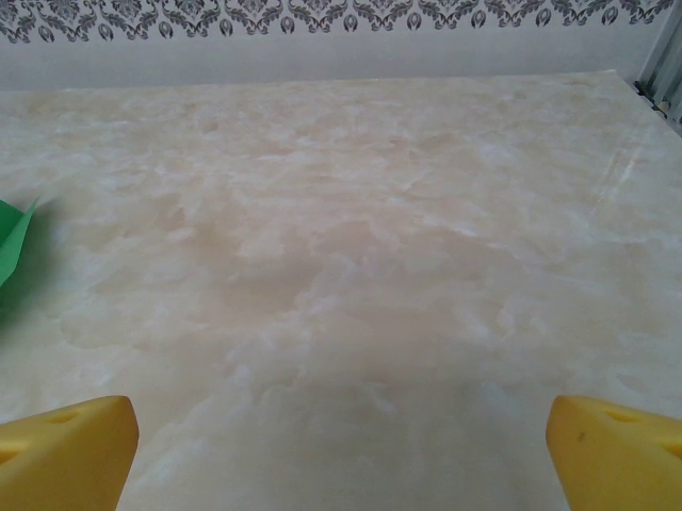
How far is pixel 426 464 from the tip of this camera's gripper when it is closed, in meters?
0.093

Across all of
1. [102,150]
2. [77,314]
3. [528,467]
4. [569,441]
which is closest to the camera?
[569,441]

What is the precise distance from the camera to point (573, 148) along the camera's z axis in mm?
313

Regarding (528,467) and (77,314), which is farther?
(77,314)

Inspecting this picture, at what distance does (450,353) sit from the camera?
200 mm

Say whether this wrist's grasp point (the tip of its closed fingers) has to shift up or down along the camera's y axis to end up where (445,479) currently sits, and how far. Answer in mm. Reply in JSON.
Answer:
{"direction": "down", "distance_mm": 51}

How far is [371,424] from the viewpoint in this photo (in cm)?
17.8

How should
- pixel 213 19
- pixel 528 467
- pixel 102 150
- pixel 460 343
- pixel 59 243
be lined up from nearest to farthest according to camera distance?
pixel 528 467, pixel 460 343, pixel 59 243, pixel 102 150, pixel 213 19

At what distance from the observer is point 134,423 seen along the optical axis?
9.4 cm

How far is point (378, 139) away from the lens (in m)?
0.330

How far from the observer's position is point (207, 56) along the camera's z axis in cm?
41.7

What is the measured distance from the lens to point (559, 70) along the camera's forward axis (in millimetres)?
415

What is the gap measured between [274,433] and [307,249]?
10.9 cm

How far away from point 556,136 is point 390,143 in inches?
5.12

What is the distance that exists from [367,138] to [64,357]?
0.813ft

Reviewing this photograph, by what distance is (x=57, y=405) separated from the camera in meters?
0.189

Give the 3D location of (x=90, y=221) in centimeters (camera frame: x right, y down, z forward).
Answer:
(-16.7, -2.5, 27.6)

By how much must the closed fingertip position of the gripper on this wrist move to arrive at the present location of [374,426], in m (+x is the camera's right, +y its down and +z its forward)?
(0.014, 0.035, 0.084)

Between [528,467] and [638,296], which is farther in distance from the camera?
[638,296]

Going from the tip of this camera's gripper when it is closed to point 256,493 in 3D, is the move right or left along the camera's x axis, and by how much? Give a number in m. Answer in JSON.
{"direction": "left", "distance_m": 0.034}

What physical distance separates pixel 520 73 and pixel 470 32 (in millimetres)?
67

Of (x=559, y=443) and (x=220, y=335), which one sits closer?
(x=559, y=443)

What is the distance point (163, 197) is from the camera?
291mm

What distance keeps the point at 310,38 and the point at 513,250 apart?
0.967 feet

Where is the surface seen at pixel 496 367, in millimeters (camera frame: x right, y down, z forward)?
(72, 50, 194)

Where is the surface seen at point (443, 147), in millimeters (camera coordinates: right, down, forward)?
(78, -86, 319)

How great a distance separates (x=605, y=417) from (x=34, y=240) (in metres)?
0.312
